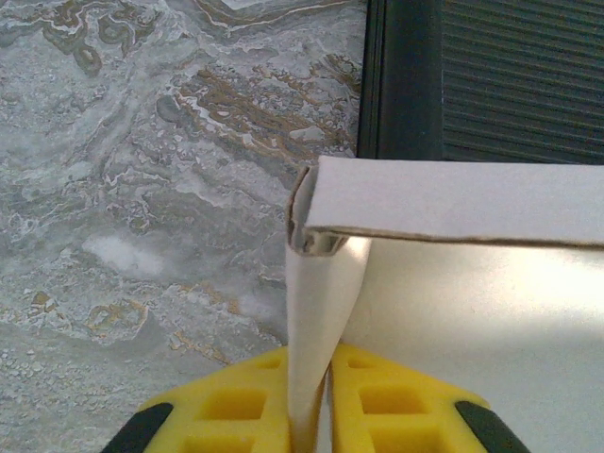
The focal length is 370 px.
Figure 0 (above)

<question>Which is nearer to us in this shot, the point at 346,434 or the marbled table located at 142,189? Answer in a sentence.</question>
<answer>The closer one is the point at 346,434.</answer>
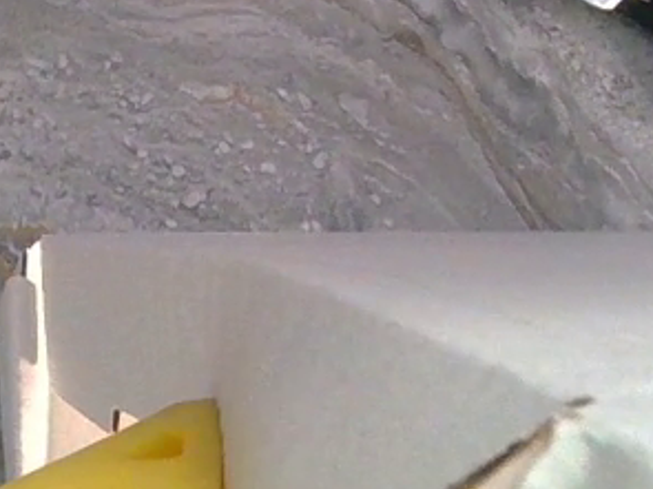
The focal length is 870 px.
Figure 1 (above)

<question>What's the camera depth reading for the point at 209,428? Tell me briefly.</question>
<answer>Estimated at 86 millimetres.</answer>
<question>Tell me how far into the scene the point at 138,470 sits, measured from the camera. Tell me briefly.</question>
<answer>Depth: 77 millimetres.</answer>
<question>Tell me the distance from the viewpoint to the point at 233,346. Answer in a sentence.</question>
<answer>Its depth is about 85 millimetres.</answer>
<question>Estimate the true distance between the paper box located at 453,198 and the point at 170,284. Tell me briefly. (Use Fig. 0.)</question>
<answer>124 millimetres</answer>
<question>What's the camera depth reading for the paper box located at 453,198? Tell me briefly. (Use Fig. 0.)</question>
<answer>Roughly 56 millimetres.</answer>
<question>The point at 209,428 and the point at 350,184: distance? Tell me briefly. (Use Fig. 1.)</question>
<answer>Estimated: 150 millimetres.</answer>
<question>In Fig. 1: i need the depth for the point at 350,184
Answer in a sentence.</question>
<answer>Its depth is about 231 millimetres.</answer>
